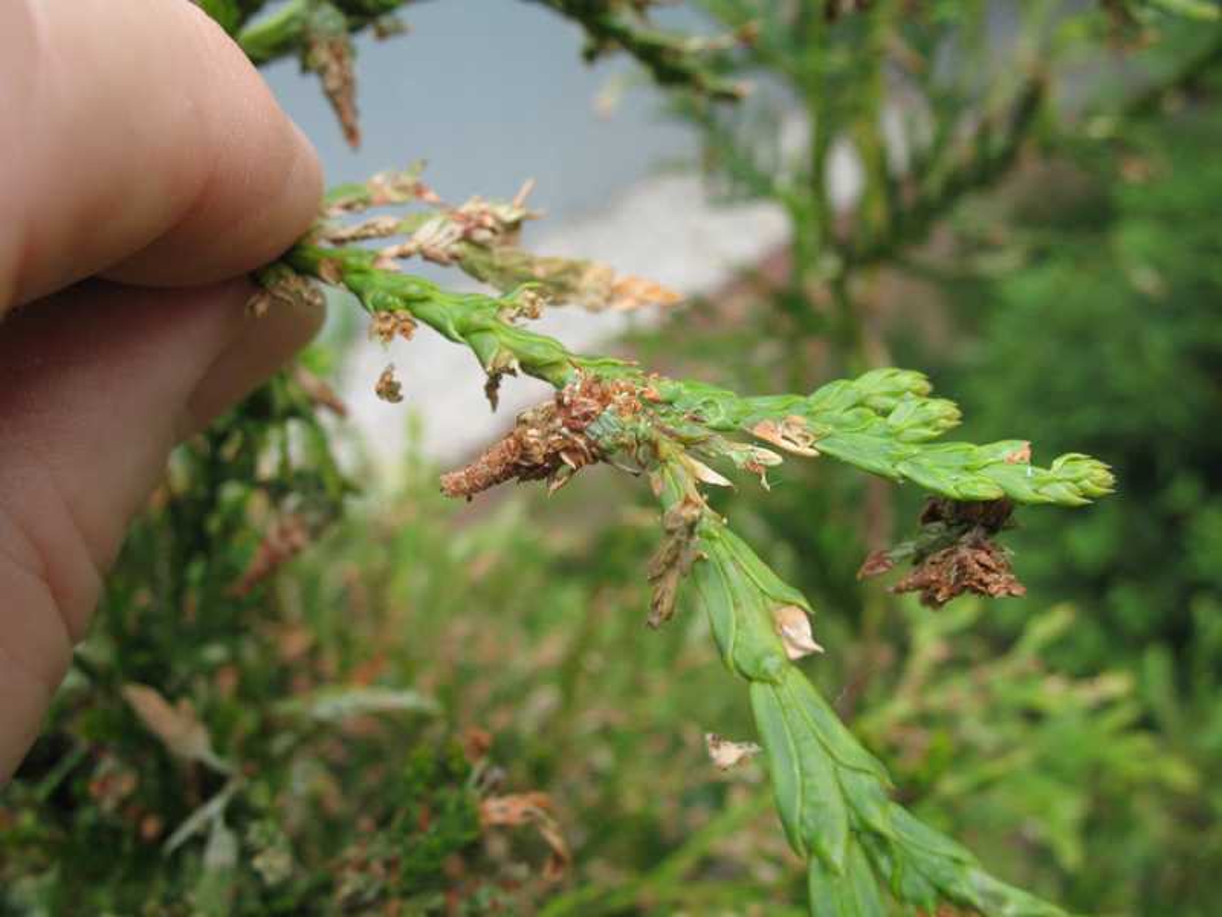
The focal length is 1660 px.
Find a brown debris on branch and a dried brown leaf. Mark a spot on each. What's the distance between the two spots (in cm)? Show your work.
Brown debris on branch: pixel (547, 439), depth ≈ 11.1 cm
Dried brown leaf: pixel (171, 723), depth ≈ 14.8 cm
Gap in the image plane ≈ 4.3 cm
Depth gap = 14.8 - 11.1 = 3.7 cm
Distance = sqrt(gap in the image plane^2 + depth gap^2) = sqrt(4.3^2 + 3.7^2) = 5.7 cm
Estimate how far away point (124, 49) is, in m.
0.104
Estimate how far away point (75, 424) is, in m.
0.122
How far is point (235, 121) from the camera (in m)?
0.112
